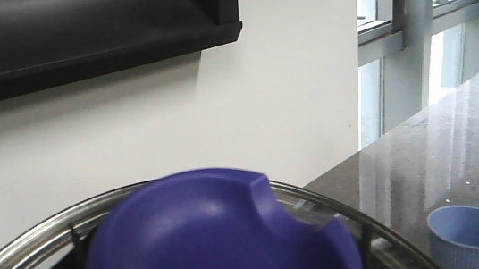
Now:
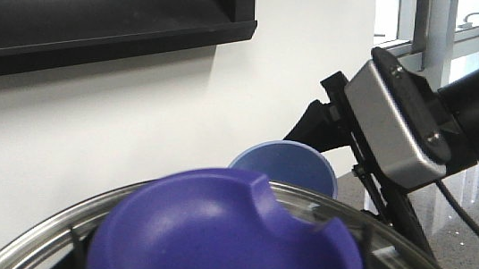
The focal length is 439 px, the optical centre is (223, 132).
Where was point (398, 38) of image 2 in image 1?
[377, 19]
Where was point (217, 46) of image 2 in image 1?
[202, 51]
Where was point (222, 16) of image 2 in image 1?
[205, 20]
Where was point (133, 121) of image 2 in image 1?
[123, 136]
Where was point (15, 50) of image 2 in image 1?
out of view
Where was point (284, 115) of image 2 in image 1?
[274, 112]
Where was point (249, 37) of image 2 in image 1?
[235, 39]
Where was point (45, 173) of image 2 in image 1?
[36, 199]
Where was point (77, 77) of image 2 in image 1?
[60, 96]
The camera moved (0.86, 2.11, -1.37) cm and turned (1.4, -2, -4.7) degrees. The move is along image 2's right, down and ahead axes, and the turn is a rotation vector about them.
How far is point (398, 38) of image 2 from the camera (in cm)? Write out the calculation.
Match in image 1: (377, 19)
Lens distortion: small
Corrected for the turn = (377, 19) rotated by (-1.4, 2, 4.7) degrees = (402, 43)
Parallax in y = 43 - 38 = 5 px, too small to triangulate
Depth ~ 153.0 cm
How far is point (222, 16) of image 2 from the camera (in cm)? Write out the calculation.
Match in image 1: (205, 20)
Lens distortion: small
Corrected for the turn = (205, 20) rotated by (-1.4, 2, 4.7) degrees = (229, 31)
Parallax in y = 31 - 16 = 15 px
Pixels from centre = 31 - 132 = -101 px
Depth = (focal length * move down - pixels from centre * move ahead) / parallax = (439 * 2.11 - (-101) * (-1.37)) / 15 = (926.29 - 138.37) / 15 = 787.92 / 15 = 52.5 cm
